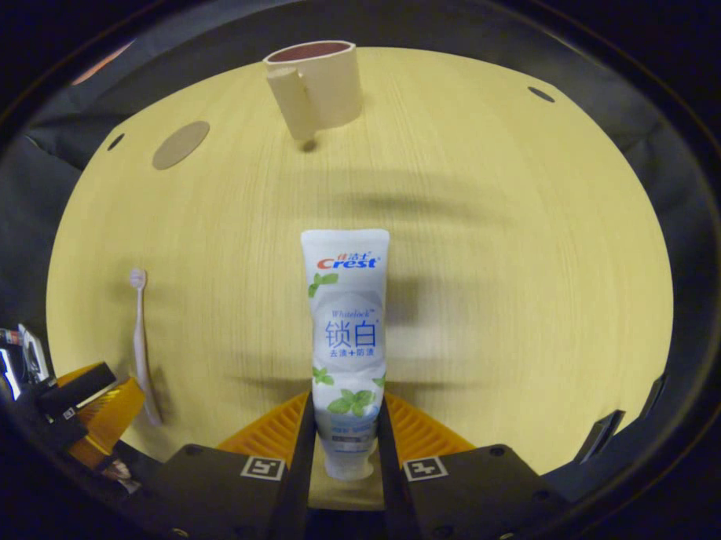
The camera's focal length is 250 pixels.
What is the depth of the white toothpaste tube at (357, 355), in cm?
11.8
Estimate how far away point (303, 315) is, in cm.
17.1
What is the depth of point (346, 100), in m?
0.17
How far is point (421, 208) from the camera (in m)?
0.18
